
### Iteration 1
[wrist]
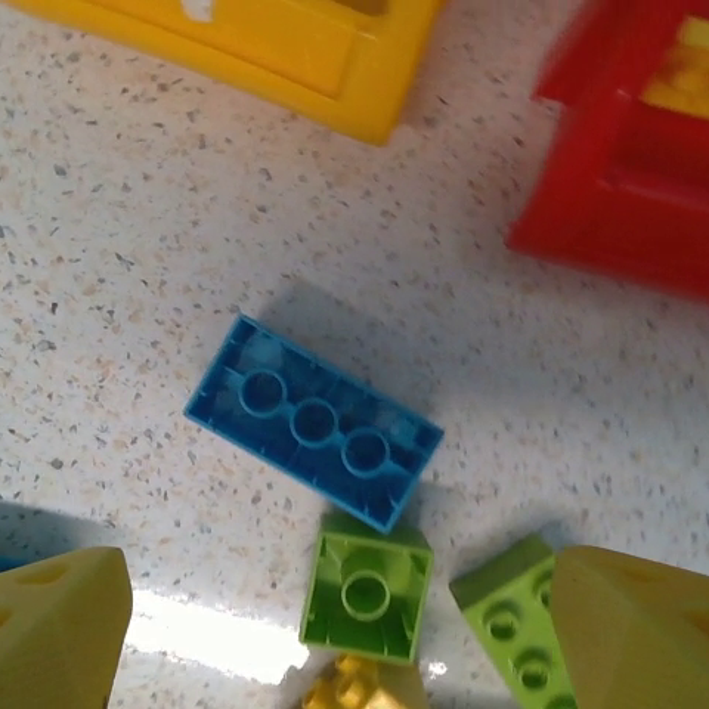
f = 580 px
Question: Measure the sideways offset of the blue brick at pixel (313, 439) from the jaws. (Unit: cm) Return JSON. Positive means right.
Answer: {"right_cm": -0.6}


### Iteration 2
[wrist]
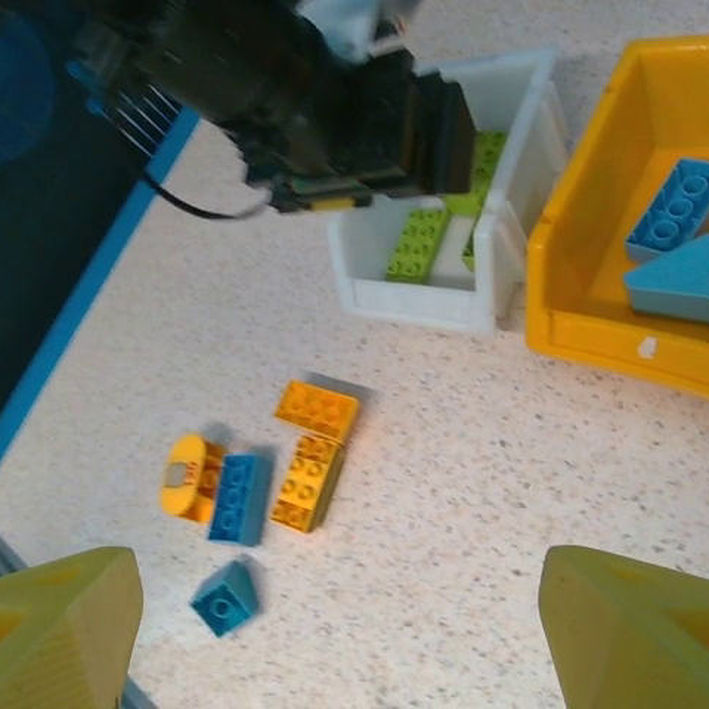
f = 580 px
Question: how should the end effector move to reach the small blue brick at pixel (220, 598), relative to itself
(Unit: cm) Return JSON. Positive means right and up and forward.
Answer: {"right_cm": -7.5, "up_cm": -23.7, "forward_cm": 20.3}


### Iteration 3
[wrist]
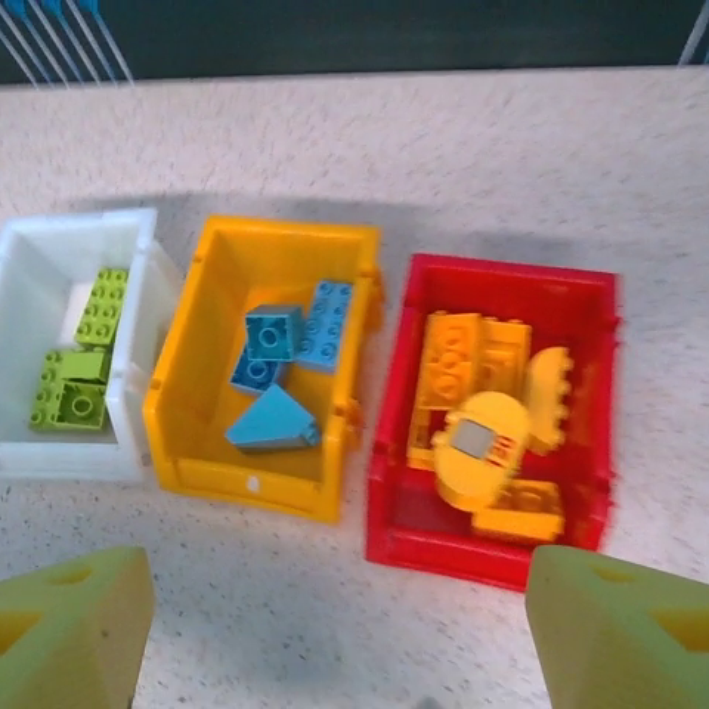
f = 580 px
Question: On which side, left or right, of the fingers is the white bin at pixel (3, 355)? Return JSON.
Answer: {"estimate": "left"}


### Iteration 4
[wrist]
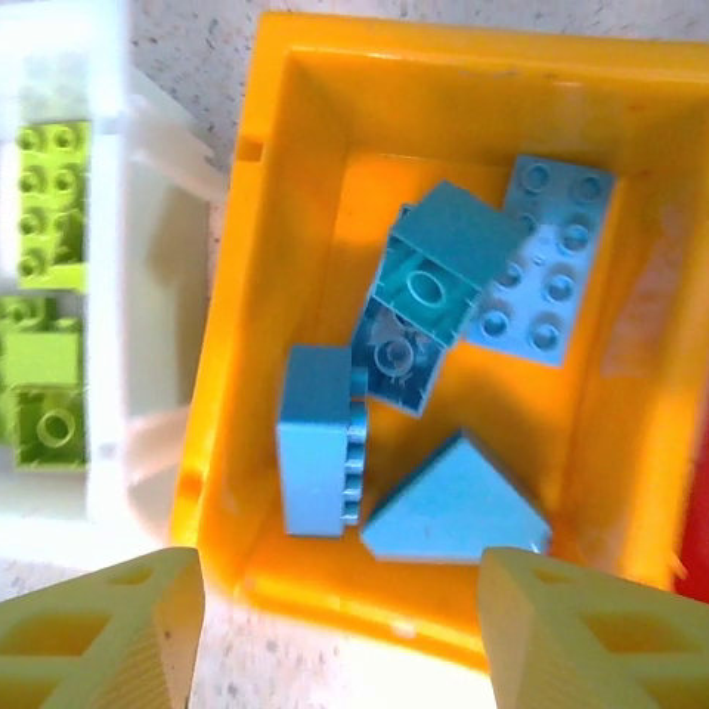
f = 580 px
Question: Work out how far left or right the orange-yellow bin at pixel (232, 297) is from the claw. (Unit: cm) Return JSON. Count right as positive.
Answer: {"right_cm": -2.7}

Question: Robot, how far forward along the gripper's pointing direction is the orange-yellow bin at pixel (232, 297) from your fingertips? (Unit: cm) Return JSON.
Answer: {"estimate_cm": 7.2}

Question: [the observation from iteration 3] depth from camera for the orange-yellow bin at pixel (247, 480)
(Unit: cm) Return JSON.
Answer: {"estimate_cm": 35.2}

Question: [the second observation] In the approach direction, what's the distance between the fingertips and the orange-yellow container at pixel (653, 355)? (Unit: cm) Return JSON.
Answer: {"estimate_cm": 19.2}

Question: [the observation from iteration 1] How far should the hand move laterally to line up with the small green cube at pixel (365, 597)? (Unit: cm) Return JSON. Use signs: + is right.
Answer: {"right_cm": 0.8}

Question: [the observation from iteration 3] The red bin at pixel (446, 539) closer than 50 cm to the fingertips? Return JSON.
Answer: {"estimate": true}

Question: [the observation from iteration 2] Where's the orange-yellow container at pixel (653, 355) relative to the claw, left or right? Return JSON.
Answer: {"estimate": "right"}

